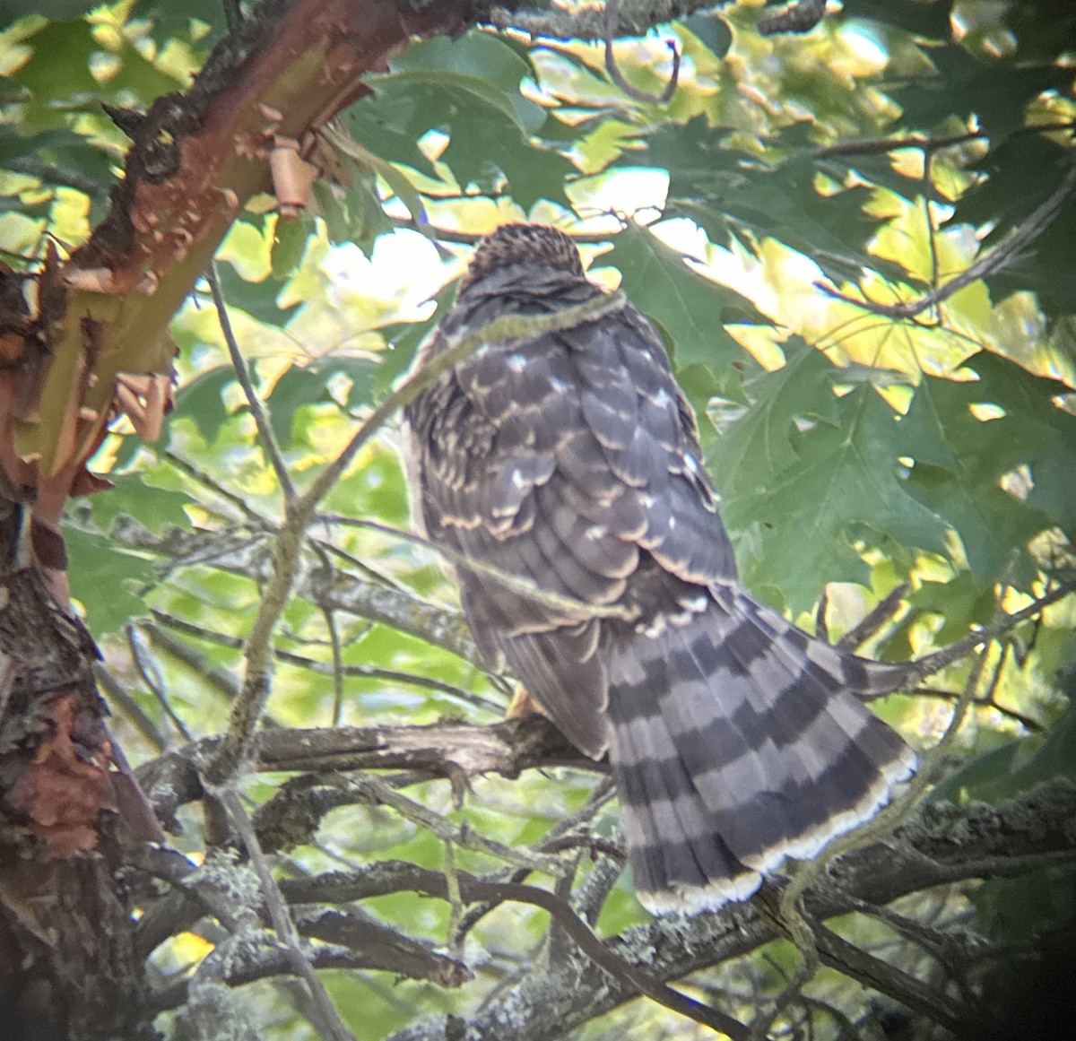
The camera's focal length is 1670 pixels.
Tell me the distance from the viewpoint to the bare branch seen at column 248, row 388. 850 mm
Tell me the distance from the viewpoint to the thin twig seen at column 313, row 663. 1078 mm
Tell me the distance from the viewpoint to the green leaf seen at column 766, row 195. 922 mm
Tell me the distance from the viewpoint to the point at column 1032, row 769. 882 mm
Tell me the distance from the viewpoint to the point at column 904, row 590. 984 mm
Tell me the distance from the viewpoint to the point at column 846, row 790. 836 mm
